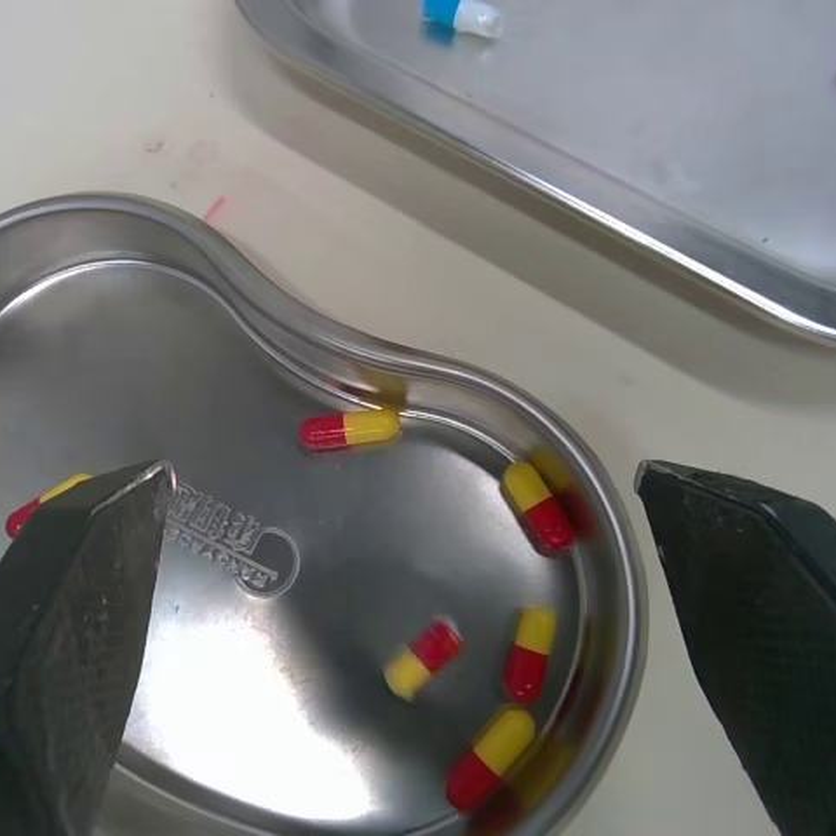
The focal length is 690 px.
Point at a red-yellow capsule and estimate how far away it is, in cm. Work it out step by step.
Position in the image: (542, 512)
Edge pixels: (510, 465), (565, 548)
Apparent size = √((565 − 510)² + (548 − 465)²) = 100 px
Physical size ≈ 2.0 cm
Distance = focal length × physical size / apparent size = 690 × 2.0 / 100 = 13.8 cm
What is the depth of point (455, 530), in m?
0.149
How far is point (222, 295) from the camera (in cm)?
16.9
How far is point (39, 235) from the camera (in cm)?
17.8
